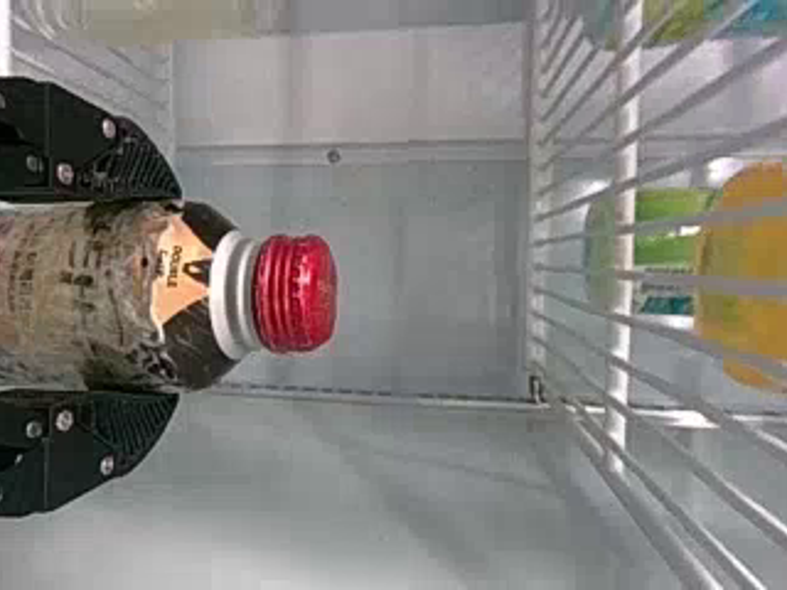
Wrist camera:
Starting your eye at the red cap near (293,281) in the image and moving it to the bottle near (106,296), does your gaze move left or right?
left

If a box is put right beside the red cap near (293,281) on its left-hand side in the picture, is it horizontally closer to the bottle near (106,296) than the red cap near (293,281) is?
yes

